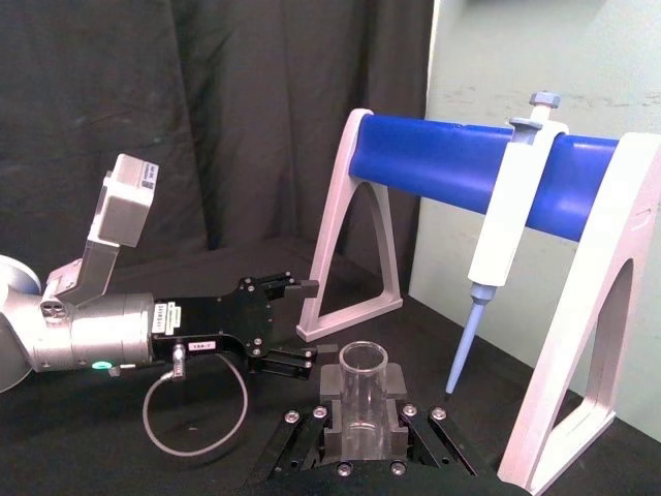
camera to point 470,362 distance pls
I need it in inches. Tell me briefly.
The distance from the camera to point 470,362 is 19.2in.
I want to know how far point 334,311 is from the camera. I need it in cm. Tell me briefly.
Point 334,311 has a depth from the camera of 59.7cm.
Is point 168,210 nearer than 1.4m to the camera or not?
yes
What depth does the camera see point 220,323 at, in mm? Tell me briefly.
The distance between the lens and point 220,323 is 343mm.
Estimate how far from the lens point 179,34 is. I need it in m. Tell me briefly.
Point 179,34 lies at roughly 0.636m from the camera.
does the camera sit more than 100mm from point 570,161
yes
